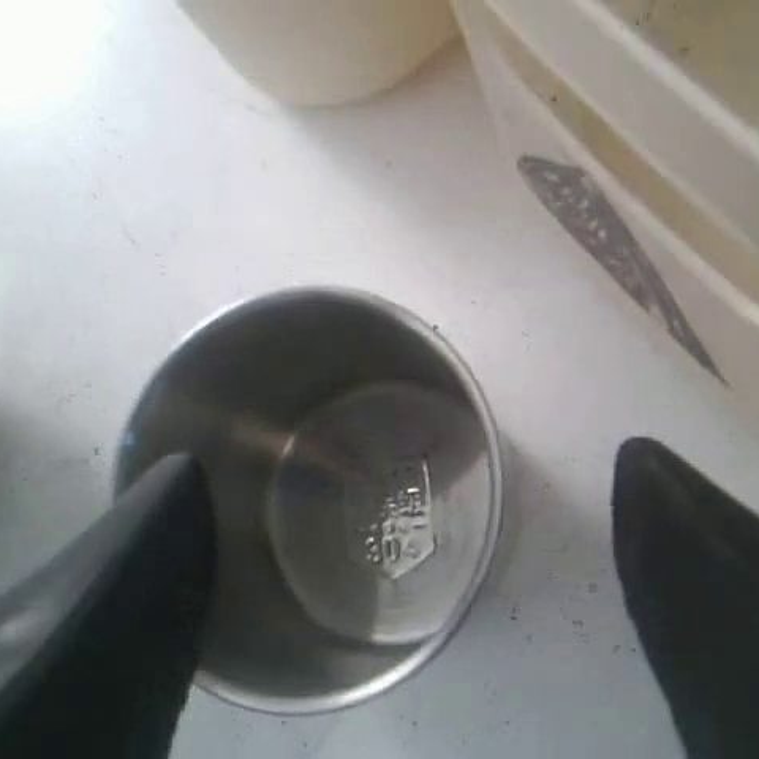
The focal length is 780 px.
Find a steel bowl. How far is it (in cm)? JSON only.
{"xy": [337, 426], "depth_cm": 23.3}
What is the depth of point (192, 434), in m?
0.19
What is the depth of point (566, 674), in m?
0.20
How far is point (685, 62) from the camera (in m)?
0.24
